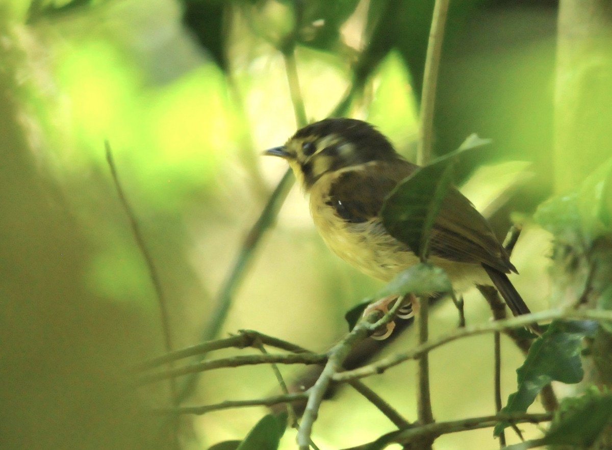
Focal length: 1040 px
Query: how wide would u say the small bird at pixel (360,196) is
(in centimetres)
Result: 3.8 centimetres
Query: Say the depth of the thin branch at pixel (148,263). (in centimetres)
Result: 26.6 centimetres
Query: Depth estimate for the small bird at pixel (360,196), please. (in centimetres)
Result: 34.1 centimetres
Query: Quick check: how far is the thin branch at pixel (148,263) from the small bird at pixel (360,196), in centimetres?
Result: 9.6 centimetres
